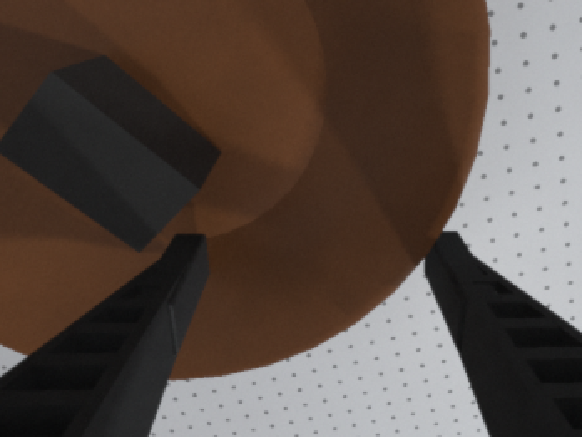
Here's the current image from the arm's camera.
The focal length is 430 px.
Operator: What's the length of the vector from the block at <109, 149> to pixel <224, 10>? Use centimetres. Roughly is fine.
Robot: 5
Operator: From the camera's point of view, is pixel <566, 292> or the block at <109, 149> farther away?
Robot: pixel <566, 292>
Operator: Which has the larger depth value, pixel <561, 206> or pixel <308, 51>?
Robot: pixel <561, 206>
